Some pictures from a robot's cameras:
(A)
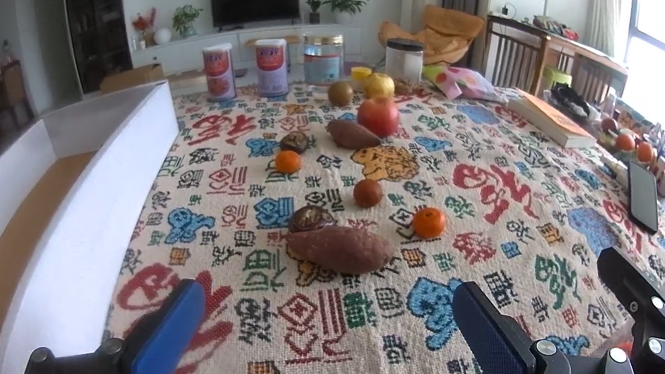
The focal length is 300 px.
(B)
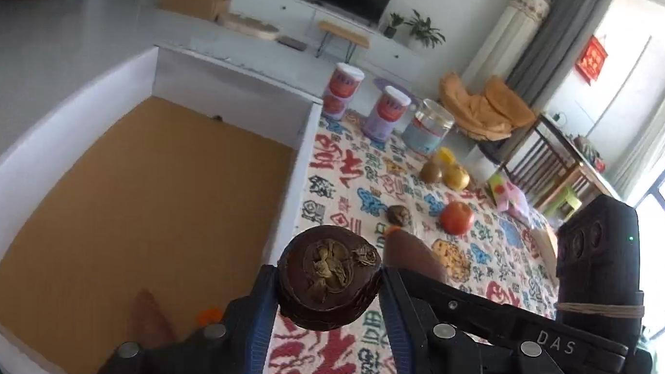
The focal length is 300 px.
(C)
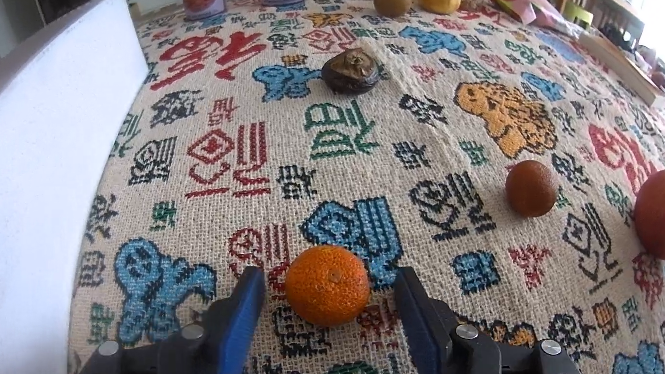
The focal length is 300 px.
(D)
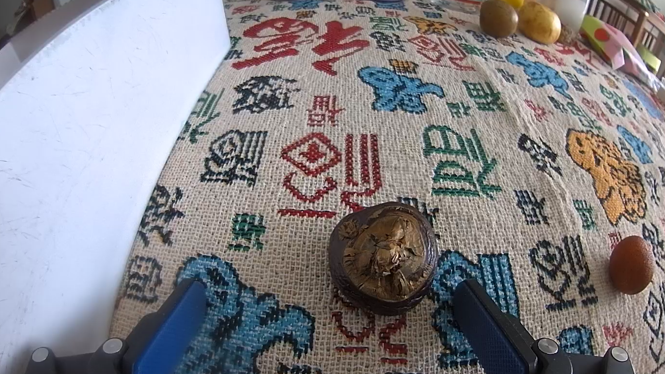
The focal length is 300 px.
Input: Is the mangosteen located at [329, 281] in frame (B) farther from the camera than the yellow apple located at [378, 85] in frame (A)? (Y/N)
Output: N.
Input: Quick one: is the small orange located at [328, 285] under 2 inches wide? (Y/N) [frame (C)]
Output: Y.
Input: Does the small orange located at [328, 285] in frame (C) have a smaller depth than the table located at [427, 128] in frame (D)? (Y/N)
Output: Y.
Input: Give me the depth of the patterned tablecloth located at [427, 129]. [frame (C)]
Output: 7.2 inches.
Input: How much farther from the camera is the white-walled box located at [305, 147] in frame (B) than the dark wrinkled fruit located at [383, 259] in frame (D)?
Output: 10.8 inches.
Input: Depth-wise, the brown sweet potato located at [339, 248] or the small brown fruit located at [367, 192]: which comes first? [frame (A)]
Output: The brown sweet potato.
